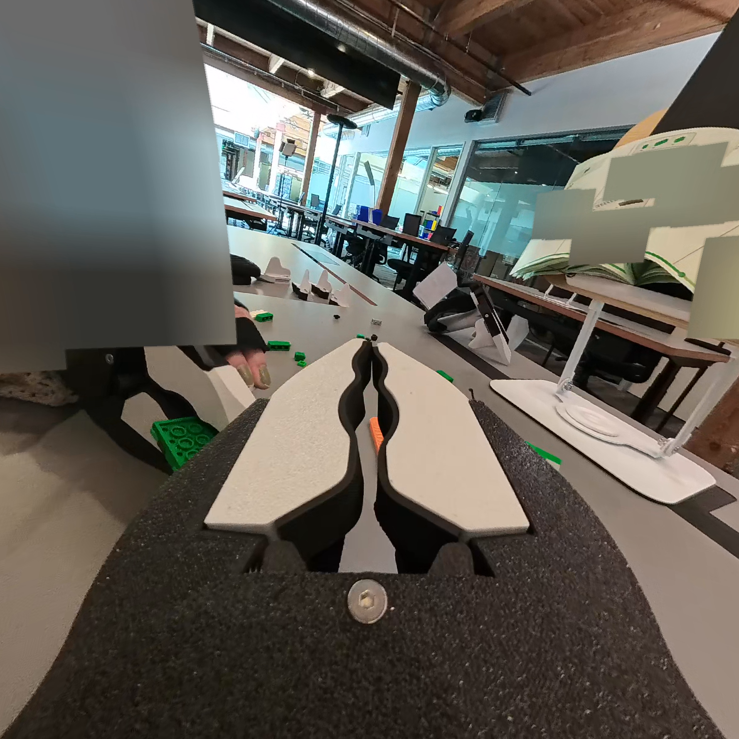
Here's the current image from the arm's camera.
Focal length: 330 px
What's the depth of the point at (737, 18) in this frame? 14.5 inches
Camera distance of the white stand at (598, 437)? 15.1 inches
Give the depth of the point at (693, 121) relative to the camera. 14.6 inches
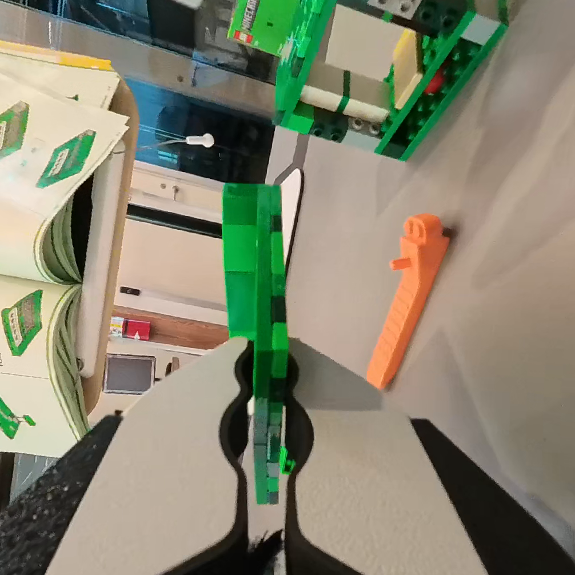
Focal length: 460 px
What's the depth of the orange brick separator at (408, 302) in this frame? 7.3 inches
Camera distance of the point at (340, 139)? 8.8 inches
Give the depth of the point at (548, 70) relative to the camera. 6.1 inches
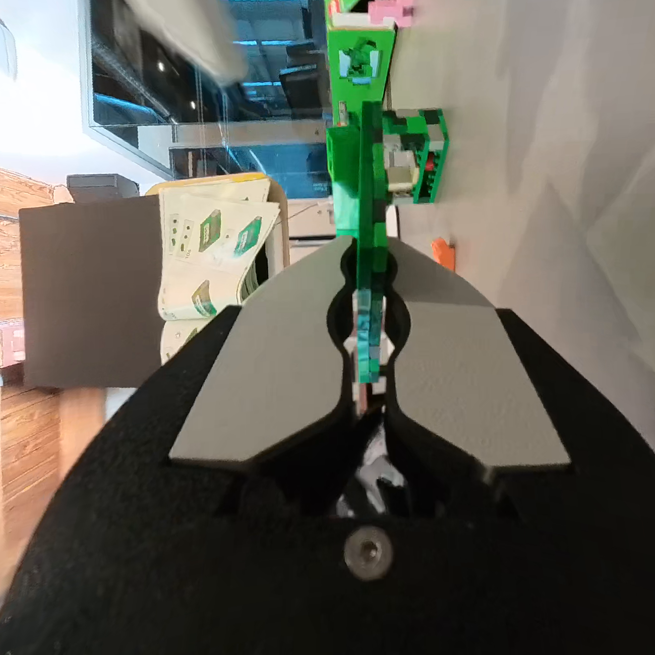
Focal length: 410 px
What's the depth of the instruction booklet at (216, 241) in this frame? 21.8 inches
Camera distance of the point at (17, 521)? 148.6 inches
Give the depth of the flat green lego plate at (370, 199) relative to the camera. 3.8 inches
